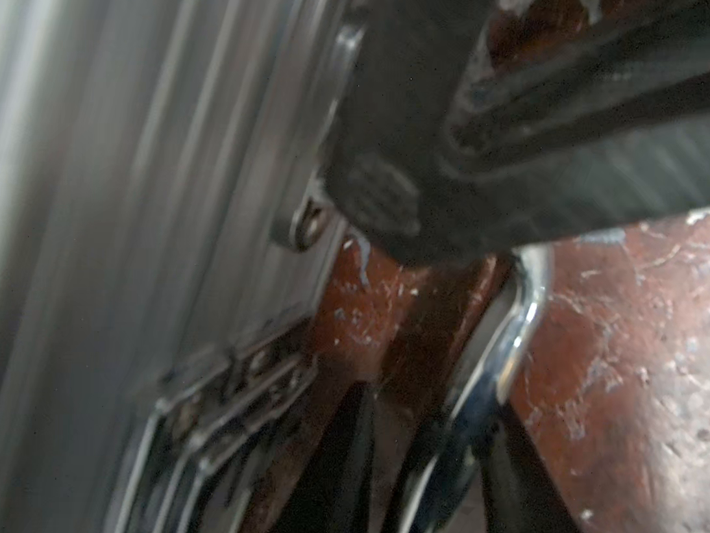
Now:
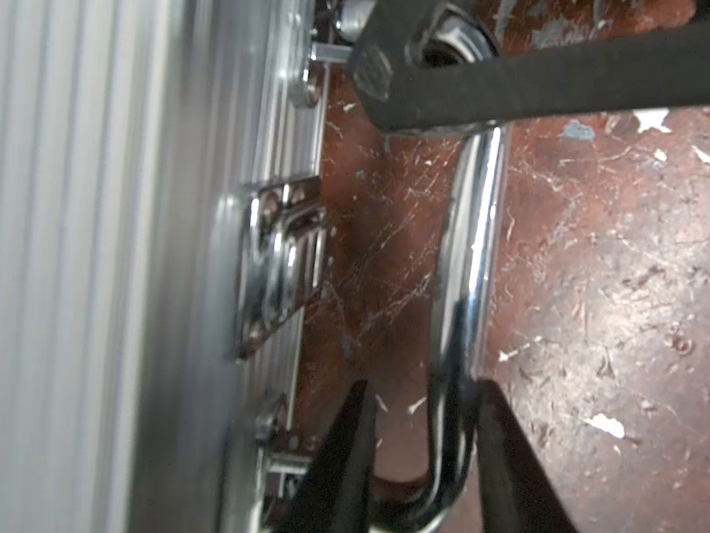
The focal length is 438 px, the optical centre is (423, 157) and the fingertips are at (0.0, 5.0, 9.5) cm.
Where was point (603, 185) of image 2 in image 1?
[647, 301]
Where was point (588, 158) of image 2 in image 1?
[620, 266]
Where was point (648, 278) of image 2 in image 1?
out of view
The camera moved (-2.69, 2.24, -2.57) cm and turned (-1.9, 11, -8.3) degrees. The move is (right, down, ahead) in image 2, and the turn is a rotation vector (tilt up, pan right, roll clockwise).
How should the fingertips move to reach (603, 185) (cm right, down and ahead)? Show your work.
Same point in image 1: (647, 301)
Lens distortion: small
Corrected for the turn = (647, 301) rotated by (1.9, -11, 8.3) degrees = (528, 298)
Shift in y = 298 - 185 = 113 px
Pixels from centre = 298 - 157 = 141 px
Depth = (focal length * move down - pixels from centre * move ahead) / shift = (438 * 2.24 - 141 * (-2.57)) / 113 = (981.12 - (-362.37)) / 113 = 1343.49 / 113 = 11.9 cm
Right of the camera = (x - centre x) * depth / focal length = (603 - 423) * 11.9 / 438 = 4.9 cm
Down from the camera = (y - centre y) * depth / focal length = (185 - 157) * 11.9 / 438 = 0.8 cm
From the fingertips = (right, down, depth) - fingertips = (4.9, 0.8, 11.9) - (0.0, 5.0, 9.5) = (4.9, -4.2, 2.4) cm
Between the fingers? no
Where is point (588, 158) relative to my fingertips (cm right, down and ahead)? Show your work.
Same point in image 1: (620, 266)
Lens distortion: small
Corrected for the turn = (620, 266) rotated by (1.9, -11, 8.3) degrees = (510, 264)
Shift in y = 264 - 158 = 106 px
Pixels from centre = 264 - 157 = 107 px
Depth = (focal length * move down - pixels from centre * move ahead) / shift = (438 * 2.24 - 107 * (-2.57)) / 106 = (981.12 - (-274.99)) / 106 = 1256.11 / 106 = 11.9 cm
Right of the camera = (x - centre x) * depth / focal length = (588 - 423) * 11.9 / 438 = 4.5 cm
Down from the camera = (y - centre y) * depth / focal length = (158 - 157) * 11.9 / 438 = 0.0 cm
From the fingertips = (right, down, depth) - fingertips = (4.5, 0.0, 11.9) - (0.0, 5.0, 9.5) = (4.5, -5.0, 2.4) cm
Between the fingers? no
